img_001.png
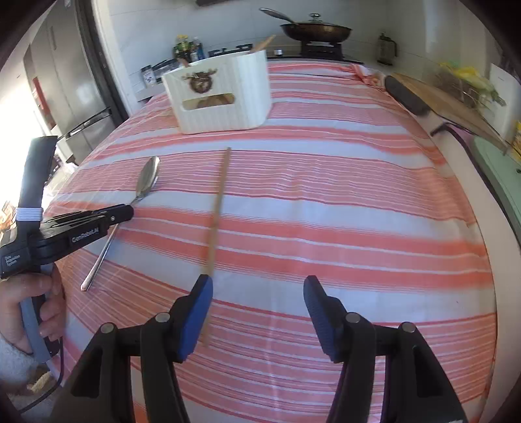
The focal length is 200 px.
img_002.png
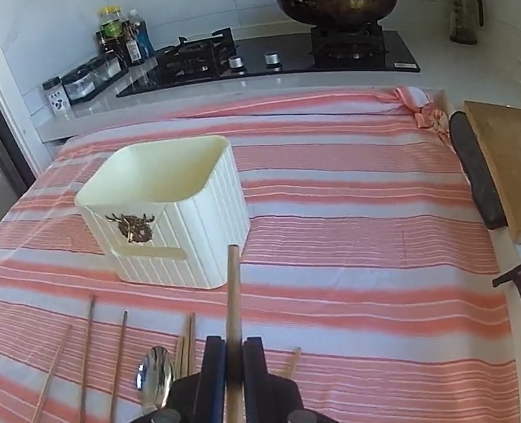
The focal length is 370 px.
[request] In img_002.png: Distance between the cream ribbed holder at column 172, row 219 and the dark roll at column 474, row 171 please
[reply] 380 millimeters
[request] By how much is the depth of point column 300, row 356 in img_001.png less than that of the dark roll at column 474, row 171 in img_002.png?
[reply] 311 millimeters
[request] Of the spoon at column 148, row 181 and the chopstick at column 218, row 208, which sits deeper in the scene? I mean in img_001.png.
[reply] The spoon
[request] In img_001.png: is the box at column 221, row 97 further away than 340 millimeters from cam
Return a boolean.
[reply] False
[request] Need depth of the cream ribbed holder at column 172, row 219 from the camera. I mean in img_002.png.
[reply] 336 millimeters
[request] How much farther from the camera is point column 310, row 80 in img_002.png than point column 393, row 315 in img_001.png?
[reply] 600 millimeters
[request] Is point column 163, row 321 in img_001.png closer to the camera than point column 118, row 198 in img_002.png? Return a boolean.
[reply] True
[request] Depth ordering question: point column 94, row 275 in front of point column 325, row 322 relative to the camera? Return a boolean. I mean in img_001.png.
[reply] False
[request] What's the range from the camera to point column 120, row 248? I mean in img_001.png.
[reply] 185 millimeters
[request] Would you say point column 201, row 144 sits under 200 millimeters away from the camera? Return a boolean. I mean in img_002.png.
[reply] False
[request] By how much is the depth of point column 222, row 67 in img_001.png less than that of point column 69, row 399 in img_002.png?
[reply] 93 millimeters
